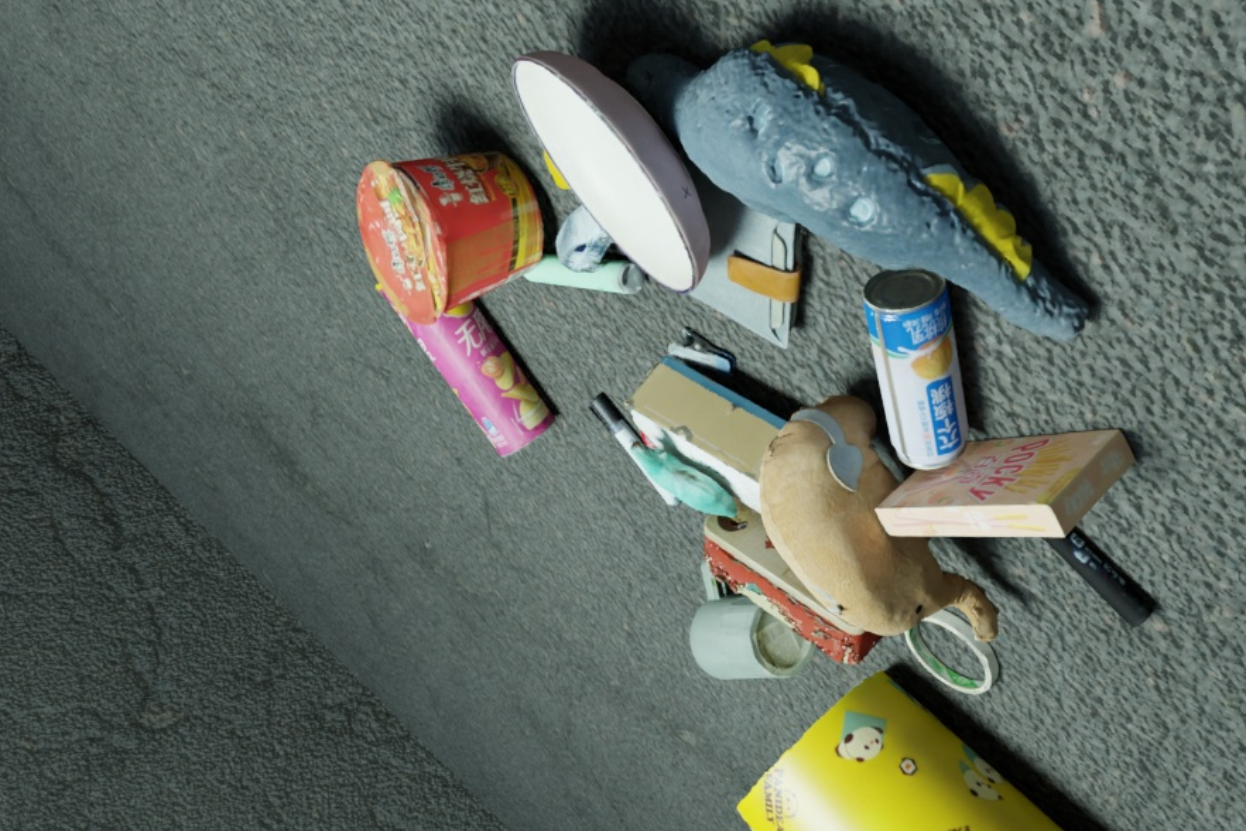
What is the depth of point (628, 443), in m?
1.23
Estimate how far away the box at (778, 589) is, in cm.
108.9
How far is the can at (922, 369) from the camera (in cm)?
85.0
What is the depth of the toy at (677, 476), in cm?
105.5
